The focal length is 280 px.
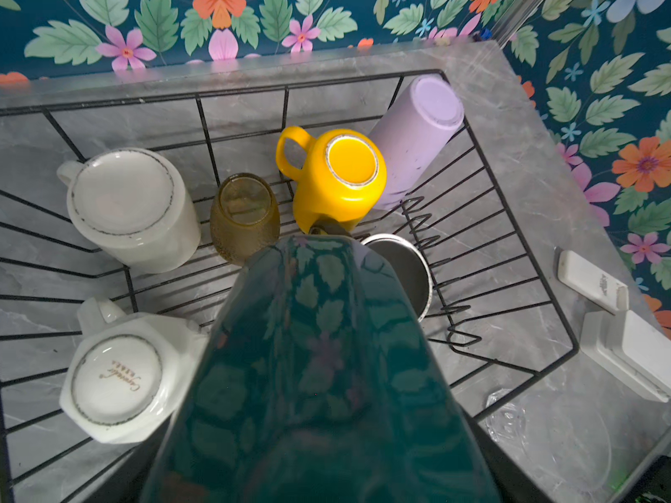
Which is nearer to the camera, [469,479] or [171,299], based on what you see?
[469,479]

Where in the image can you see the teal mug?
[318, 370]

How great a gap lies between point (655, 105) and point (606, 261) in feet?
0.810

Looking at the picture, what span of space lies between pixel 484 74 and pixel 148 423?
2.322 ft

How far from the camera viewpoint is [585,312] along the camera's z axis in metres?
0.475

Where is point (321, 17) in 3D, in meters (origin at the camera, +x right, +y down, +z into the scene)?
(-0.022, -0.335, 0.434)

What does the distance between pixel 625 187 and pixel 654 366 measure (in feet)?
1.032

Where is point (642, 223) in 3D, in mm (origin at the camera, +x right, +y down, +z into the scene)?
(567, -48, 551)

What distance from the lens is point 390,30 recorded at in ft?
1.684

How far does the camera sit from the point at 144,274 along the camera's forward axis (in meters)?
0.293

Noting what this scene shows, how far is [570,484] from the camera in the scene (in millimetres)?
381

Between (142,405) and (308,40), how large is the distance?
0.508 metres

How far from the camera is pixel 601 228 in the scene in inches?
21.35

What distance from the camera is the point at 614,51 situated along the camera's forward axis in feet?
1.693

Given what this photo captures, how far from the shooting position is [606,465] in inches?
15.96

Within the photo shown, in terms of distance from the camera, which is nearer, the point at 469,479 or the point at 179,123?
the point at 469,479

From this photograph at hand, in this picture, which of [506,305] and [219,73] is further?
[506,305]

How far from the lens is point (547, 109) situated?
0.621m
